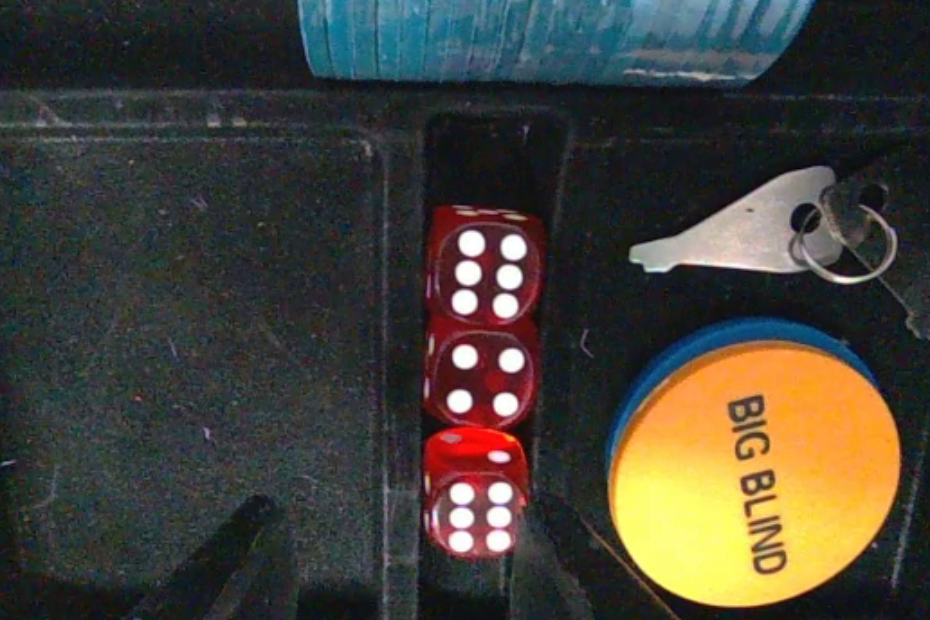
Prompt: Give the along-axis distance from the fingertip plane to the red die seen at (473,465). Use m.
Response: about 0.015 meters

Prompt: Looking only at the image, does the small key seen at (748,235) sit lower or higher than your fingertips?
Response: higher

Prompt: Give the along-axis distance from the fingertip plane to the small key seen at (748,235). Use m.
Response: about 0.037 meters

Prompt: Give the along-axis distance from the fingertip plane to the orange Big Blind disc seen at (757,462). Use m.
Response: about 0.022 meters

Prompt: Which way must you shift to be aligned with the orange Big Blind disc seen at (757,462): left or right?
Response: right

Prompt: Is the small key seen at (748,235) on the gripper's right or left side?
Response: right

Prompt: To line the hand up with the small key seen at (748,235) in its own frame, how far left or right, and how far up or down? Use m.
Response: right by 0.056 meters and up by 0.028 meters

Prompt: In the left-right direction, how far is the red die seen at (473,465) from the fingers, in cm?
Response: right by 1.1 centimeters

